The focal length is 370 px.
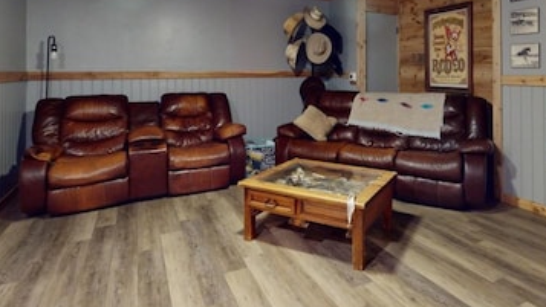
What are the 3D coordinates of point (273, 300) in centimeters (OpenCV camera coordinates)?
(2, 79, 218)

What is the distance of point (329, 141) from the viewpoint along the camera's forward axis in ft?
14.6

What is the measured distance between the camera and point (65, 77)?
465cm

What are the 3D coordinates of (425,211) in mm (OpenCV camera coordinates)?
(1418, 524, 3342)

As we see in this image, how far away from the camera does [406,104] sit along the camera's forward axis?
4.19 m

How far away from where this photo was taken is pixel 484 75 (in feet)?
12.9

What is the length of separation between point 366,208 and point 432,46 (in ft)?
10.4

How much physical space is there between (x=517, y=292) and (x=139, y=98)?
4454 mm

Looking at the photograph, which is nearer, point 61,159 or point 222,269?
point 222,269

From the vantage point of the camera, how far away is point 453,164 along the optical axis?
3.25 m

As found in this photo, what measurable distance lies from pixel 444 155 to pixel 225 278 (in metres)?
2.23

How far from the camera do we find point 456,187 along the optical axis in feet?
10.7

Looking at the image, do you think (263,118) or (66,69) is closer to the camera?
(66,69)

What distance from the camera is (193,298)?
2248 mm

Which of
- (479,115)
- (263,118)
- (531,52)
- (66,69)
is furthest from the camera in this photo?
(263,118)

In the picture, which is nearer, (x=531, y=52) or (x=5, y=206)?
(x=531, y=52)

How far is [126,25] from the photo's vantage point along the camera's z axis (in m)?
4.74

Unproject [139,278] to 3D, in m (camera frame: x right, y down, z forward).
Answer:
(-0.77, 0.73, 2.50)

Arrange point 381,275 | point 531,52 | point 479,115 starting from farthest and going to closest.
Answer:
1. point 479,115
2. point 531,52
3. point 381,275

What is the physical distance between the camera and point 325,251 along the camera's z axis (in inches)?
106

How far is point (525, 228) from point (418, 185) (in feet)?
3.07

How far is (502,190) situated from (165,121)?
374cm

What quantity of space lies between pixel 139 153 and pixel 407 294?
109 inches
